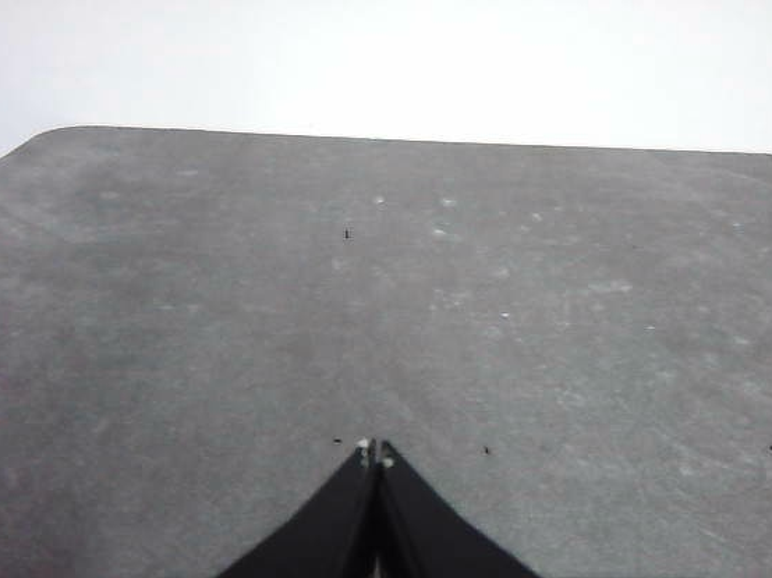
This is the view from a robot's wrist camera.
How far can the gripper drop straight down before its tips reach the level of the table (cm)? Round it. 12
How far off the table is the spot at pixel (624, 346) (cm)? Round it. 0
